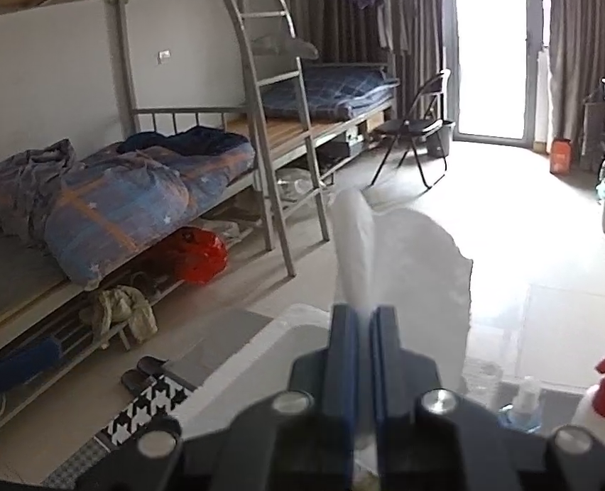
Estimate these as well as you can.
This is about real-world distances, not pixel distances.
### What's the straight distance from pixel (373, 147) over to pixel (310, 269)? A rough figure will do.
~1.8 m.

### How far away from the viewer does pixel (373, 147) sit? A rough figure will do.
~3.5 m.

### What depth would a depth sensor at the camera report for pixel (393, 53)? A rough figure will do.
~3.3 m.

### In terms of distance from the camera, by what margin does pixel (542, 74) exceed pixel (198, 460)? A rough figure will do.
~2.9 m.

